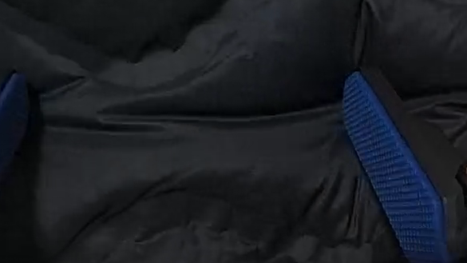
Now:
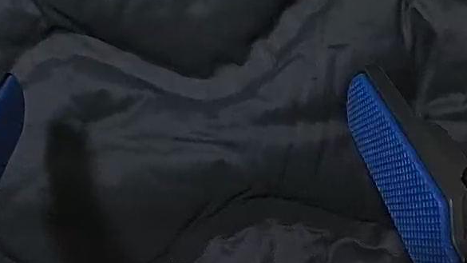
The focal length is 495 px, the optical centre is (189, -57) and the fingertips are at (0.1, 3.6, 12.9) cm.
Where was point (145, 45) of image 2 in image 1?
[66, 17]
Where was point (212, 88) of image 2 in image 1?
[140, 74]
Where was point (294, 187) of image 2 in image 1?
[226, 189]
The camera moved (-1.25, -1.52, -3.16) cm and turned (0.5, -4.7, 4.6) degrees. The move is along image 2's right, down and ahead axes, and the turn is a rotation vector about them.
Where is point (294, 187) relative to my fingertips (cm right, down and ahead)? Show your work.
In image 1: (226, 189)
Lens distortion: too large to triangulate
Estimated depth ~ 11.8 cm
Right of the camera ~ 2.8 cm
Down from the camera ~ 6.5 cm
From the fingertips = (right, down, depth) - fingertips = (2.8, 6.5, 11.8) - (0.1, 3.6, 12.9) = (2.7, 2.9, -1.1) cm
Between the fingers? no
